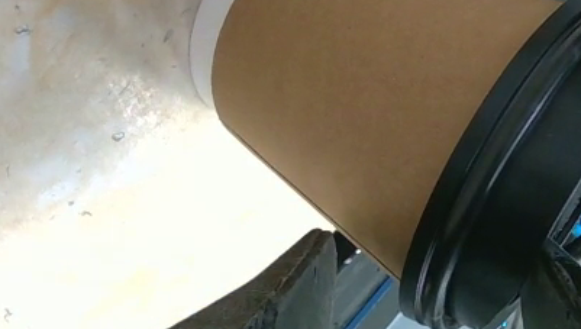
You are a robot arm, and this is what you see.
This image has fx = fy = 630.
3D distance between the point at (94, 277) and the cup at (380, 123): 10.6 cm
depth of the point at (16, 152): 15.3 cm
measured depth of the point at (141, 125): 17.5 cm
